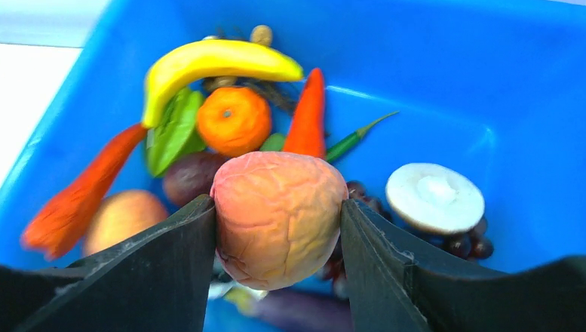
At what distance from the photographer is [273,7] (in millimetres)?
290

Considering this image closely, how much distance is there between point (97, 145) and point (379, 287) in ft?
0.947

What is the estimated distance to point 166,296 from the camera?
80 mm

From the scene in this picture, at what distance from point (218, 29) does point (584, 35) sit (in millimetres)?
296

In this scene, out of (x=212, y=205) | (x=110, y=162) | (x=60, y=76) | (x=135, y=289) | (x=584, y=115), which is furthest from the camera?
(x=60, y=76)

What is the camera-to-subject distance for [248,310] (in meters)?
0.282

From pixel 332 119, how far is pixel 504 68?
0.503ft

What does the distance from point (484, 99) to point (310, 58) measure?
165 mm

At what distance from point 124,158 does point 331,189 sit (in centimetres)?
23.7

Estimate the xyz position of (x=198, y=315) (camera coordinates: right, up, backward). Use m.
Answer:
(-0.033, -0.052, -0.111)

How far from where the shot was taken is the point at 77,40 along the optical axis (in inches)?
17.47

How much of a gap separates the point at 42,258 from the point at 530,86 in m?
0.407

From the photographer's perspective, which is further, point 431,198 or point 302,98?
point 302,98

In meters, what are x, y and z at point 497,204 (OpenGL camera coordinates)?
(0.178, -0.033, -0.286)

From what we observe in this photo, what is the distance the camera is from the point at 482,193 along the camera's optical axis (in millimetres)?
302

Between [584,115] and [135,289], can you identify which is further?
[584,115]

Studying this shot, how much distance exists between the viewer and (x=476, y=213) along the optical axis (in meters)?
0.265

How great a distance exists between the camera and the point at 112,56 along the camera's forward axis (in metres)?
0.283

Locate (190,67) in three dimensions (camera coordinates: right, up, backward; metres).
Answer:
(-0.097, 0.093, -0.305)

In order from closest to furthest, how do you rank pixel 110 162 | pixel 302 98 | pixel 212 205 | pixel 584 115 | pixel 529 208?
pixel 212 205
pixel 584 115
pixel 529 208
pixel 110 162
pixel 302 98

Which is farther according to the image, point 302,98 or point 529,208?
point 302,98

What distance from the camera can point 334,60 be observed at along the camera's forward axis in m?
0.321

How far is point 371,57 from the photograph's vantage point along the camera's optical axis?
301mm
